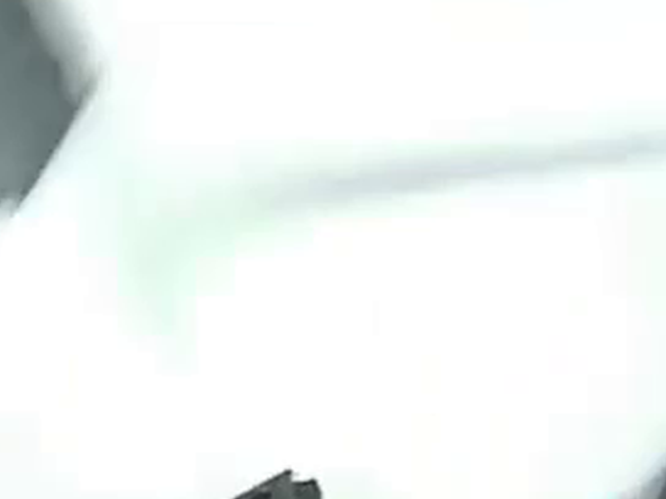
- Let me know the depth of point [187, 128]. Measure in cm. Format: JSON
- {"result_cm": 16.1}
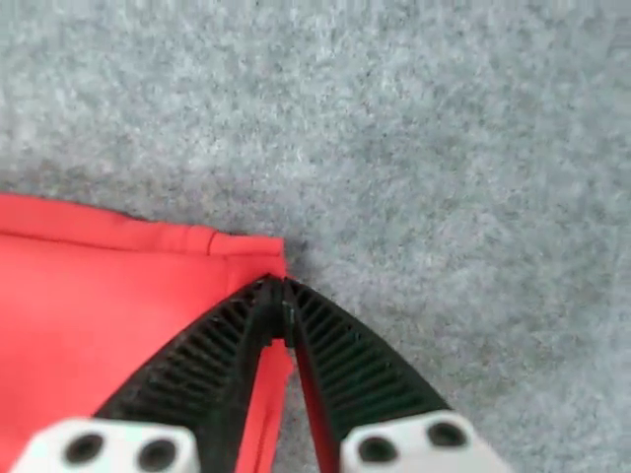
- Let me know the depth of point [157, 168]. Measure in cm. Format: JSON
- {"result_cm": 12.6}
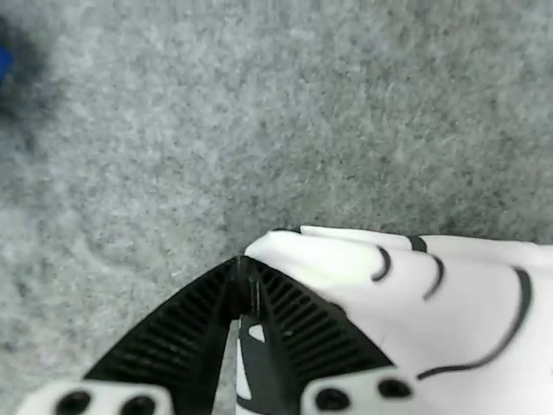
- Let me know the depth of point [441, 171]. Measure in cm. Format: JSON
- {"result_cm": 12.0}
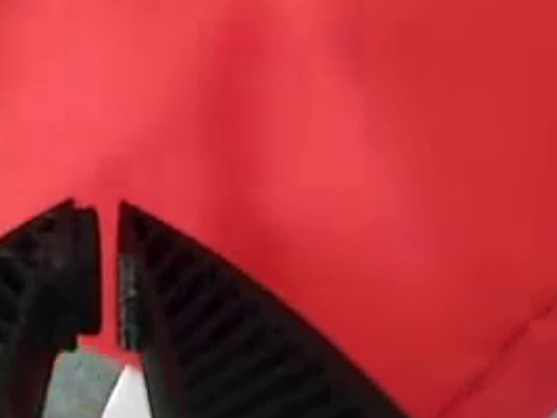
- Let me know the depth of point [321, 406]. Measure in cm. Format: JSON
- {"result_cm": 9.7}
